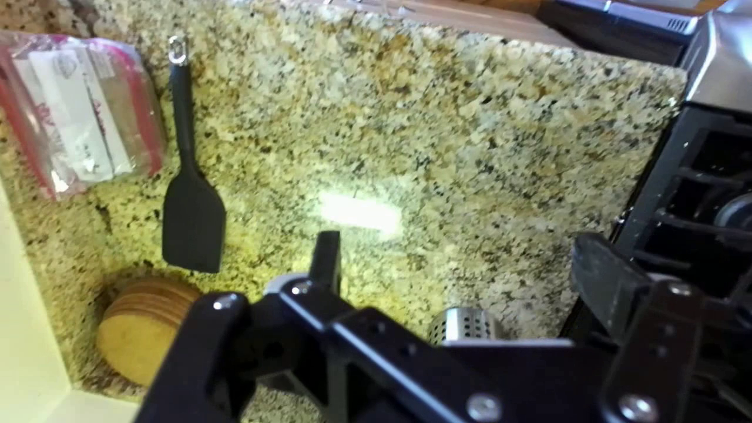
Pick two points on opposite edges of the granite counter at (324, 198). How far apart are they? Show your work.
Real size ≈ 77.2 cm
Endpoints: (10, 198), (627, 198)
Size in pixels = 627 − 10 = 617 px
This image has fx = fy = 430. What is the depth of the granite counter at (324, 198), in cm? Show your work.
Distance from the camera = focal length × real size ÷ size in pixels = 430 × 77.2 ÷ 617 = 53.8 cm
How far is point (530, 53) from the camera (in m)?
0.47
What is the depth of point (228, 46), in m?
0.51
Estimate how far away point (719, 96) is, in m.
0.45
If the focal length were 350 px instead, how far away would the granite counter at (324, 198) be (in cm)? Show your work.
Distance from the camera = focal length × real size ÷ size in pixels = 350 × 77.2 ÷ 617 = 43.8 cm
